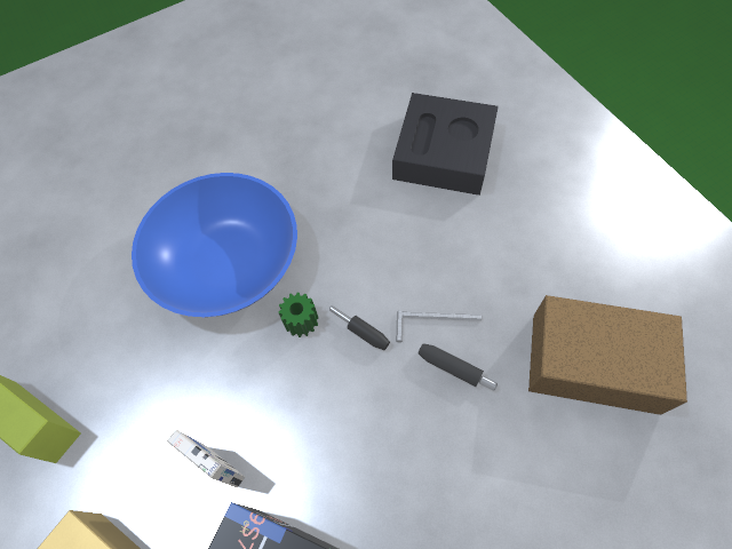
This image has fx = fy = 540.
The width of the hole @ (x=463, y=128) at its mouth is 0.9 inches.
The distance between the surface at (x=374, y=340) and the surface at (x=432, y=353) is 1.5 inches.
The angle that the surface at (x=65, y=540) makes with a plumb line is 90 deg.
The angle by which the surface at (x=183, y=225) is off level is 42 deg.
